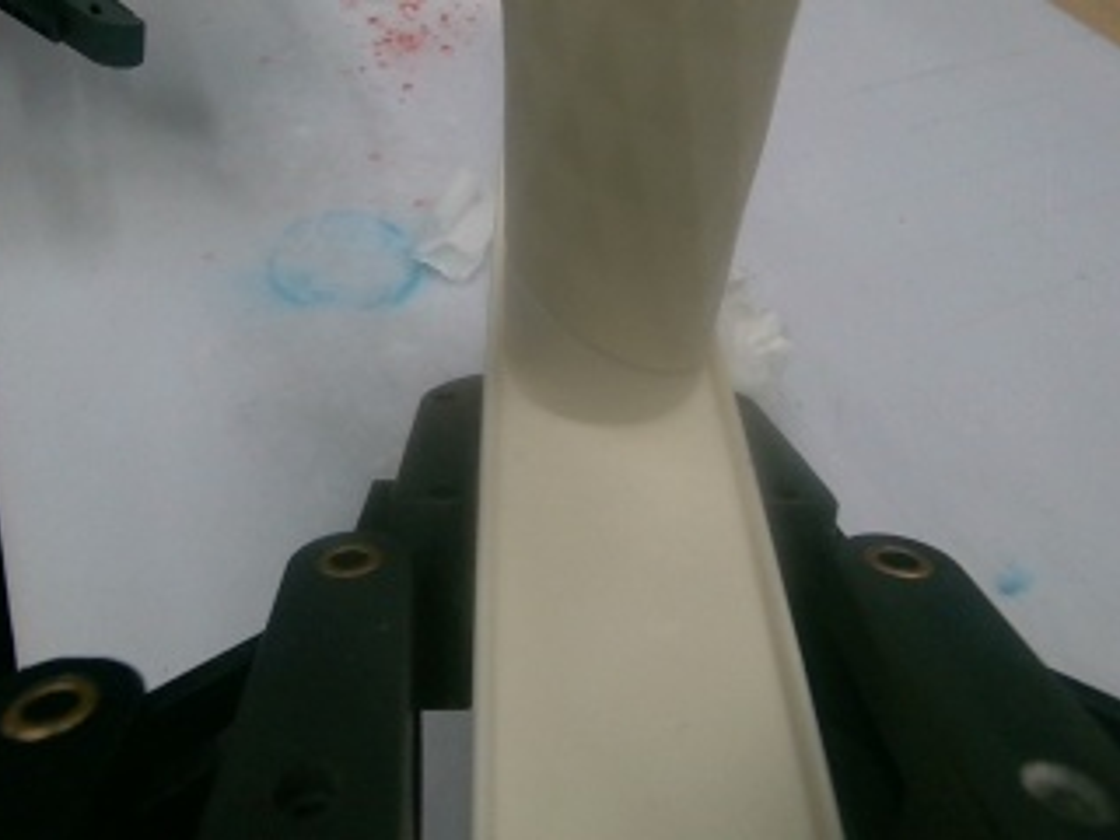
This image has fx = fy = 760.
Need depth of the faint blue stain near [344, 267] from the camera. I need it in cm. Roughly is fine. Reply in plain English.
The faint blue stain near [344, 267] sits 24 centimeters from the camera.
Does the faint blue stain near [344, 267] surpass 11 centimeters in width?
no
